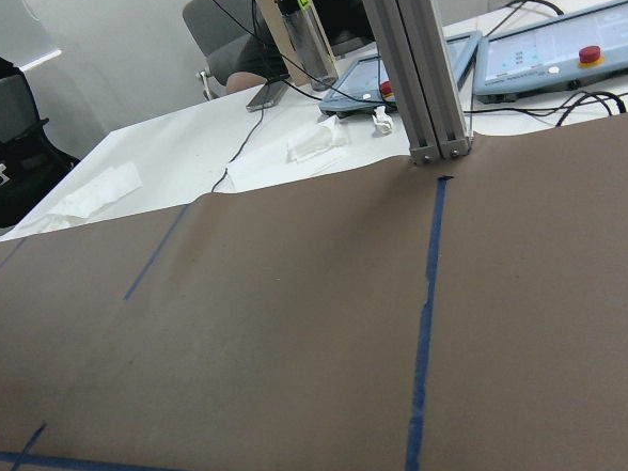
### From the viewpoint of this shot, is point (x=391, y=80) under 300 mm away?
no

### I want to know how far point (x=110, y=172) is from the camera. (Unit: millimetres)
about 1327 mm

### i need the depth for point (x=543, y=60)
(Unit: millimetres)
about 804 mm

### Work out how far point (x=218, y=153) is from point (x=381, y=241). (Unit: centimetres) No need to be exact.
about 72 cm

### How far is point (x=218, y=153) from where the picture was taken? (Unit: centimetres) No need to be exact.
about 115 cm

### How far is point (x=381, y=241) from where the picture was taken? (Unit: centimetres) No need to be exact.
about 52 cm

